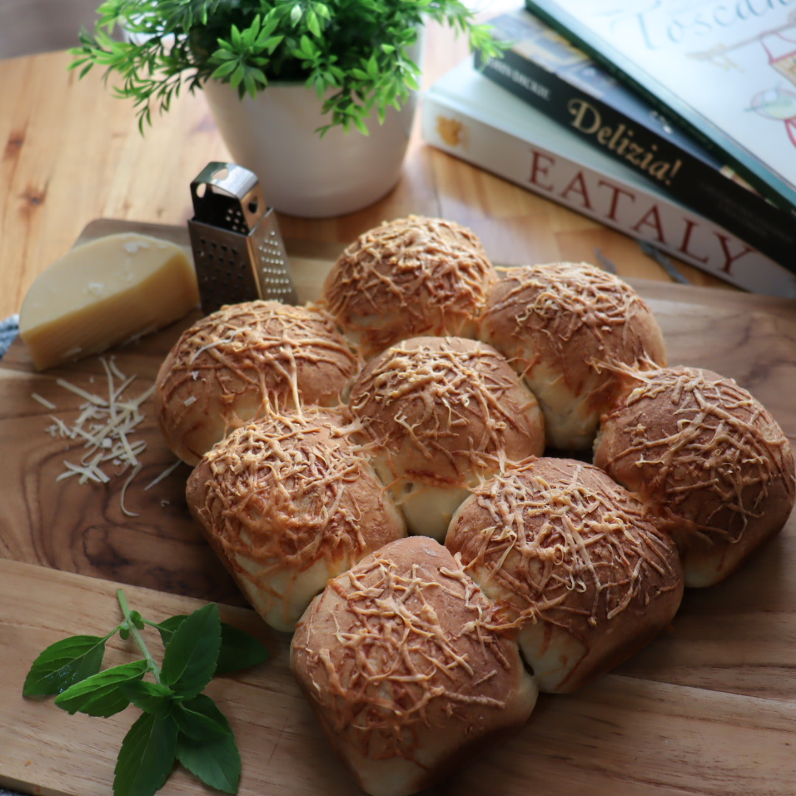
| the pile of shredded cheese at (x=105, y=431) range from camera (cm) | 54.7 |
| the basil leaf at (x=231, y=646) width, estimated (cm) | 2.1 |
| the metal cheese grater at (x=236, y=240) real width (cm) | 4.2 |
